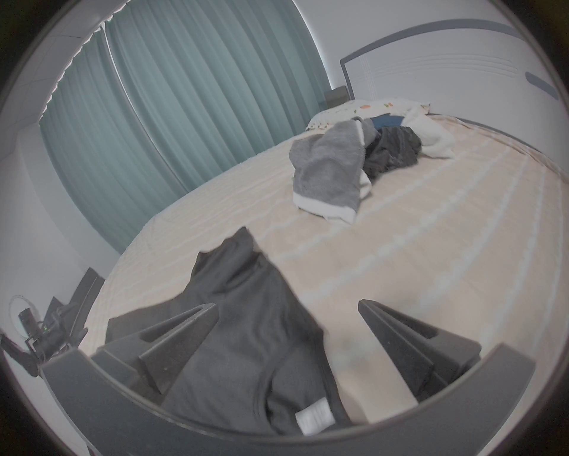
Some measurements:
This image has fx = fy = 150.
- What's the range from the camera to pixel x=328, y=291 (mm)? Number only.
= 167
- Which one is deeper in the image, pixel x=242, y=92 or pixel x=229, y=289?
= pixel x=242, y=92
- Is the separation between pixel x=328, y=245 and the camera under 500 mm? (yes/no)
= yes
